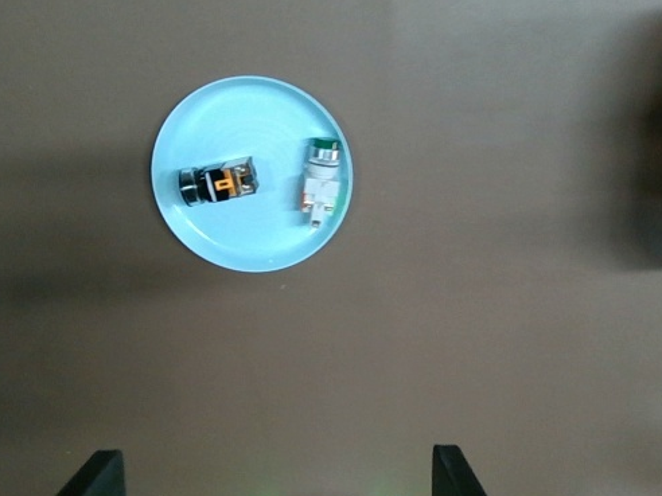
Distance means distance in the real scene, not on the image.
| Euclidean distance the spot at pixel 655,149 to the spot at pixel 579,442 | 14.2 inches |
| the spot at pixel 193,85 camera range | 18.4 inches |
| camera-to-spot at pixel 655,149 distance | 20.4 inches |
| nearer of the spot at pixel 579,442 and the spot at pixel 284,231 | The spot at pixel 284,231 |
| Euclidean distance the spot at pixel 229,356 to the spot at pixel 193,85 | 11.2 inches |
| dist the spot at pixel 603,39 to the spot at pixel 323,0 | 10.0 inches |
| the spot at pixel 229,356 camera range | 22.4 inches |
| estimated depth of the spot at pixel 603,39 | 18.8 inches |
